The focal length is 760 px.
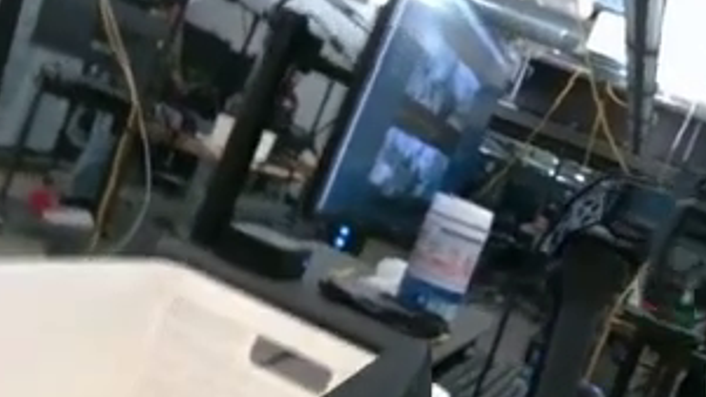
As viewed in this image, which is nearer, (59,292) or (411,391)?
(411,391)

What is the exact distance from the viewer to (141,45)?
4.995 m

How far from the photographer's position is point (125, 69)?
16.206 ft

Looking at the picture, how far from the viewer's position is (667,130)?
5121 mm

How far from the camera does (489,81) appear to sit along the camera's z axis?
150.1 cm

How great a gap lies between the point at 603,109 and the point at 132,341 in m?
4.826

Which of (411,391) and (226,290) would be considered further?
(226,290)

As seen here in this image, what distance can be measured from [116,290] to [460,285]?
69.2cm

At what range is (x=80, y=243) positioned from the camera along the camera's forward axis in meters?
4.827

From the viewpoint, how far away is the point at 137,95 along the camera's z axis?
492.9 cm

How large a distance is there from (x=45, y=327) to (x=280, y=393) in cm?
19.6

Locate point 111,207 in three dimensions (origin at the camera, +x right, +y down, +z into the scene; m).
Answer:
(-1.449, 0.066, 5.014)

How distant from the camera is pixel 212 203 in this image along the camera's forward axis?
1255 millimetres

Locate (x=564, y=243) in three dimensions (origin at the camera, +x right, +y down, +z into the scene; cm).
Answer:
(20.9, 4.4, 72.8)

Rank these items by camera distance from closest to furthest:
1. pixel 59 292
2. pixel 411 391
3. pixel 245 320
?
pixel 411 391, pixel 59 292, pixel 245 320

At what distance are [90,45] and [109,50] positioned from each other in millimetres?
115

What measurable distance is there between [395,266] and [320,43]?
0.421 metres

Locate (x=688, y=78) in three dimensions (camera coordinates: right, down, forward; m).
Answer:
(2.343, -0.848, 5.038)

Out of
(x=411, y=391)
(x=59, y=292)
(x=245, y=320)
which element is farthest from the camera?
(x=245, y=320)

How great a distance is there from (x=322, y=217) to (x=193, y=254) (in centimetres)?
23.9

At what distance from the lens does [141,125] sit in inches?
195.84

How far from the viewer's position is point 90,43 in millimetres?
5005
